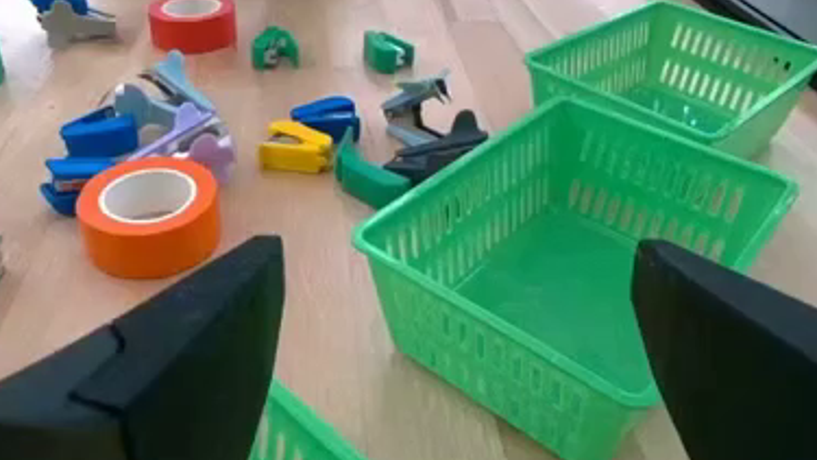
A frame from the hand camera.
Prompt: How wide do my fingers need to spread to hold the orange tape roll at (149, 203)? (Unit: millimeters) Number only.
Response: 58

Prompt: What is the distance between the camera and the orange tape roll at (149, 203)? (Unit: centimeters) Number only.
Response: 33.5

